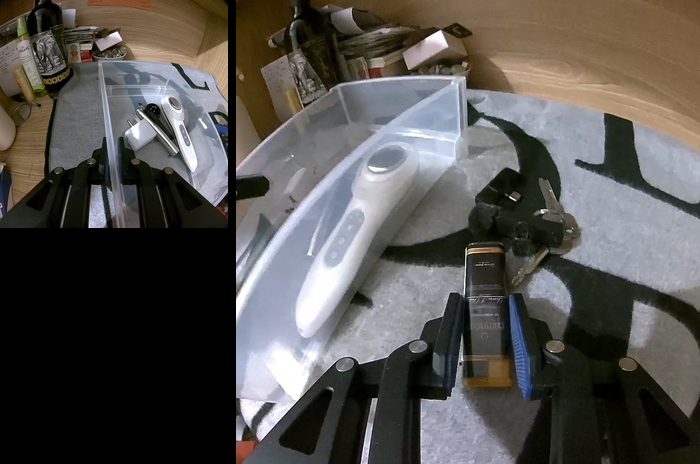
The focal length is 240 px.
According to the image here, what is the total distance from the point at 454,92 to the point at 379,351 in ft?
0.597

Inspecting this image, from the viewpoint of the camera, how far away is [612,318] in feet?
0.374

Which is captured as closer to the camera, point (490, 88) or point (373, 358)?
point (373, 358)

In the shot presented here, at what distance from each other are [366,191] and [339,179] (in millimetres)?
49

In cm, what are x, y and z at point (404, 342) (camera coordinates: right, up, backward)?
(-3.5, -6.0, -11.8)

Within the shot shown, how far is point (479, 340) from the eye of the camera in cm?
10.3

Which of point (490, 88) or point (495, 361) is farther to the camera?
point (490, 88)

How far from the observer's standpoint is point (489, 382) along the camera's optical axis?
0.093 metres

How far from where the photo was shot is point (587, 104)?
0.992 ft

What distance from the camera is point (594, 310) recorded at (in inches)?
4.69

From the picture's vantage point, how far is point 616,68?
0.777 ft

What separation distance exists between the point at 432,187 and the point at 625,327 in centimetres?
17.2

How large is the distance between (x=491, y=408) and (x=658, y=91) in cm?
42.3

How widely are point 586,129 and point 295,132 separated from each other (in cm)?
31.8

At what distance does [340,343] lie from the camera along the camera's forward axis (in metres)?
0.118

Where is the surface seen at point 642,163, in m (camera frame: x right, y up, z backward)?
(0.184, 0.076, -0.199)

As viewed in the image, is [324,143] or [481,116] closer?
[324,143]

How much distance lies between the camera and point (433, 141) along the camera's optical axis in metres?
0.171

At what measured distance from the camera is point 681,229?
14.6 cm

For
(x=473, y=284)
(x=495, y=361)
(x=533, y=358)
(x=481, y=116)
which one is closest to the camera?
(x=533, y=358)

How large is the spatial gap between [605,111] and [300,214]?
0.399 m

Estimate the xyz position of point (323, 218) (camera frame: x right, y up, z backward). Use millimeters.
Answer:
(-76, 8, -109)

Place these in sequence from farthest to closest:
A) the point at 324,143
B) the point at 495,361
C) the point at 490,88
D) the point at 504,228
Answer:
the point at 490,88
the point at 324,143
the point at 504,228
the point at 495,361
